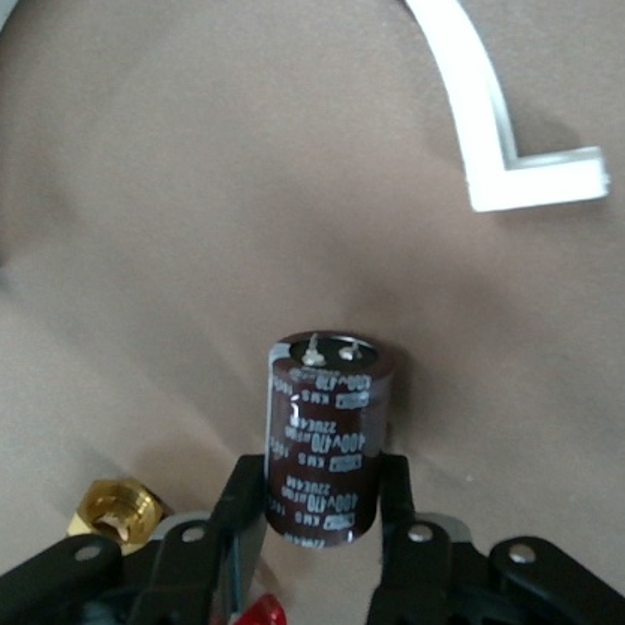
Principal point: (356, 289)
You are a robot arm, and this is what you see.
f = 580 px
Determine the 3D coordinates of the capacitor in the camera frame, defined as x right, y down, z forward, and express them in meters.
[-0.006, 0.021, 0.134]
